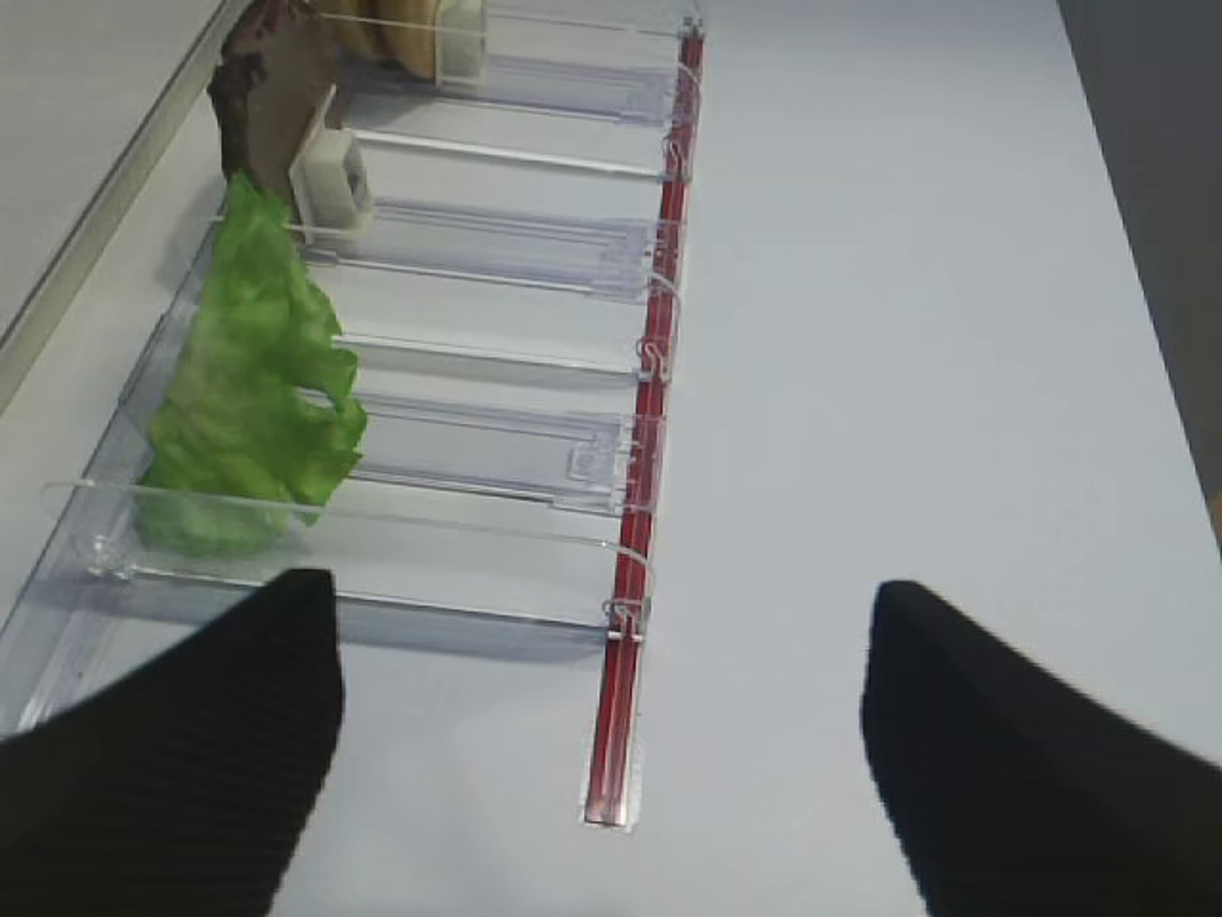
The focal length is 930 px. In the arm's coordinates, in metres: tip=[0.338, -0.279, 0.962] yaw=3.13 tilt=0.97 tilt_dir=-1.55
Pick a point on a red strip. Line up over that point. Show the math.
Red strip: pixel (640, 575)
Spot straight below the gripper: (629, 853)
Offset right in the picture ~ 0.004 m
Offset up in the picture ~ 0.084 m
Picture right, in the arm's axes = (cos(yaw), sin(yaw)) = (cos(3.13), sin(3.13)) = (-1.000, 0.012)
Picture up, in the arm's axes = (-sin(yaw), cos(yaw)) = (-0.012, -1.000)
Move = offset right * picture right + offset up * picture up = 0.004 * (-1.000, 0.012) + 0.084 * (-0.012, -1.000) = (-0.005, -0.084) m
Goal = tip + move = (0.338, -0.279) + (-0.005, -0.084) = (0.333, -0.363) m
Length of the move = sqrt((-0.005)**2 + (-0.084)**2) = 0.084 m
Already lined up (within 0.02 m)? 0.084 >= 0.02, so no
